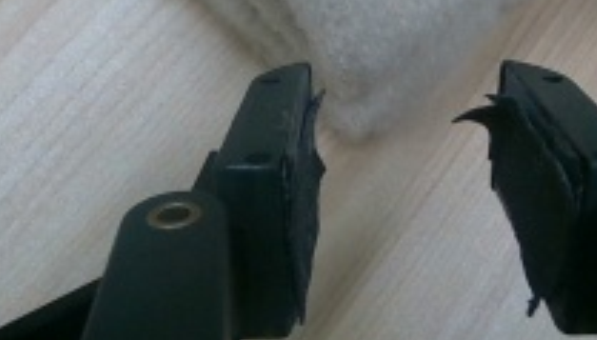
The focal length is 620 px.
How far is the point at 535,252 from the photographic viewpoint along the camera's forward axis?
0.086 metres

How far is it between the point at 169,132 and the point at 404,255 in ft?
0.197

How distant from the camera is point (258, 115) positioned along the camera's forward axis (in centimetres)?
9.1

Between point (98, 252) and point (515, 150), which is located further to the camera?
point (98, 252)

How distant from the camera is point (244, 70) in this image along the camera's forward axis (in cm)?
14.9

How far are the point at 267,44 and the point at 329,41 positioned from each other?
0.088 ft

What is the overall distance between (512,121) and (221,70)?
78 mm

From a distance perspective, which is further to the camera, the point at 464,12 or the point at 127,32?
the point at 127,32

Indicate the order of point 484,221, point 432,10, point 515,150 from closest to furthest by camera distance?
point 515,150, point 432,10, point 484,221

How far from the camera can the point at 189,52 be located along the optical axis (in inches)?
5.89

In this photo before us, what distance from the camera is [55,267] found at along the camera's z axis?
136 millimetres

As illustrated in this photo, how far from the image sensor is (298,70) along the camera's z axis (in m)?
0.120

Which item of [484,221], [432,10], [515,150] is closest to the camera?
[515,150]

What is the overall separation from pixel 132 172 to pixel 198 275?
7.9 cm

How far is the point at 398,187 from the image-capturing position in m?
0.145

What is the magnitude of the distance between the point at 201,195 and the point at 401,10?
6.3 cm

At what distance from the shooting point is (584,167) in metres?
0.073

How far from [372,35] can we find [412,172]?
1.52 inches

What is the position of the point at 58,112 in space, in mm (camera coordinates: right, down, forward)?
(-53, -13, 144)

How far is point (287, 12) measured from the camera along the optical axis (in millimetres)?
127

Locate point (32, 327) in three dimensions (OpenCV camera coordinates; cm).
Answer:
(-2.9, 1.7, 7.2)

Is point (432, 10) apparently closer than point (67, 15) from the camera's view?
Yes

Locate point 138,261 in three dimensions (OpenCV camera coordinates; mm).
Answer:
(-17, 10, 70)
